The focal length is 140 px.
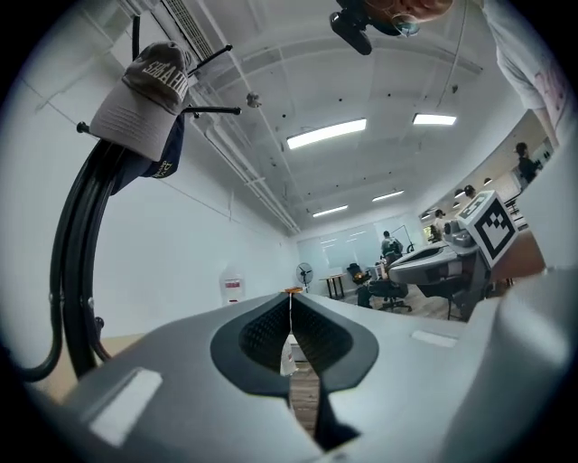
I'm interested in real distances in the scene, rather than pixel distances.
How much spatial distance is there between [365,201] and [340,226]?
58.14 inches

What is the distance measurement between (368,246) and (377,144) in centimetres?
335.9

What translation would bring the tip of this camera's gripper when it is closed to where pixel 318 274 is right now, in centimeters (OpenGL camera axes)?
(101.7, -167.0, -467.8)

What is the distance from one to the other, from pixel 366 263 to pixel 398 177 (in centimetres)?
351.4

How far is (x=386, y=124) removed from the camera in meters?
2.256

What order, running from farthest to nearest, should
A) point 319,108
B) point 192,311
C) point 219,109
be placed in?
1. point 319,108
2. point 192,311
3. point 219,109

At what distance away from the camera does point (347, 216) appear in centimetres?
505.8

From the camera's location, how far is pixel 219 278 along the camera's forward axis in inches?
60.56

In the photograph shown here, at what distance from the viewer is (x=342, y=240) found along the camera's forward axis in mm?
4888

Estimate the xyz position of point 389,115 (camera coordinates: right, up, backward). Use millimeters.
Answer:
(2130, 2408, -2029)

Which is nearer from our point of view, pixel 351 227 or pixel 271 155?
pixel 271 155

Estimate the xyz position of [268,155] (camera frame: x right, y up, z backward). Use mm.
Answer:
(-492, 1624, -2872)

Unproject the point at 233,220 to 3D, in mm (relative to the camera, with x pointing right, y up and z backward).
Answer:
(-954, 122, -2186)

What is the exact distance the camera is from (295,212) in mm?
5468

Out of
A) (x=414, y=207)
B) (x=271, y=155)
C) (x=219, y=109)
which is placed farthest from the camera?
(x=414, y=207)

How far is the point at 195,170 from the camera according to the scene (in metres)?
1.528

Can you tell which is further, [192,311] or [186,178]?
[186,178]

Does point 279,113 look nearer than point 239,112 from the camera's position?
No

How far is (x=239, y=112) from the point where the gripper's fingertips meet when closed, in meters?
0.406

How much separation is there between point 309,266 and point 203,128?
15.578ft

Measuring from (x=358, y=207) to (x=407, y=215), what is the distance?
198.7cm

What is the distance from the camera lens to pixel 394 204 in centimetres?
458.3

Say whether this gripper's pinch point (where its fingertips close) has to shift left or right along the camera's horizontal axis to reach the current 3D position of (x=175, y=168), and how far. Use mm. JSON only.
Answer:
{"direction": "left", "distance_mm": 251}

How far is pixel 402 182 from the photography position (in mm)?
4501

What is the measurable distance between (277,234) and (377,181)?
419.6 centimetres

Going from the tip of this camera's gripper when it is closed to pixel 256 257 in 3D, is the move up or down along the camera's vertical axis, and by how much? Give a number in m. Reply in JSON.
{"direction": "down", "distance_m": 0.537}

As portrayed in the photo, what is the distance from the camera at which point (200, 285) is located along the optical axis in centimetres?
124.3
